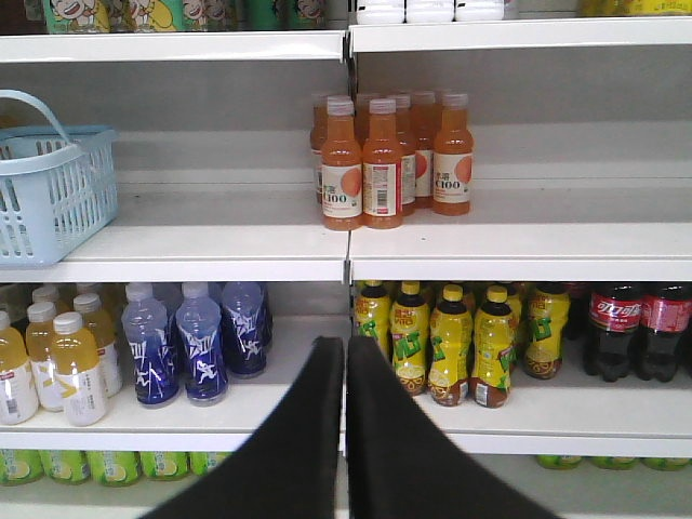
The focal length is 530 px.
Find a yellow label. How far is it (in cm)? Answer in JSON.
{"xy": [493, 334], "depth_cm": 84.0}
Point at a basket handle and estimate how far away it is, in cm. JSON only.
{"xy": [51, 119], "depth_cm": 71.1}
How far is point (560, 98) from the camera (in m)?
0.983
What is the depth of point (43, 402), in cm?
89.2
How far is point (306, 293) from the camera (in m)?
1.163
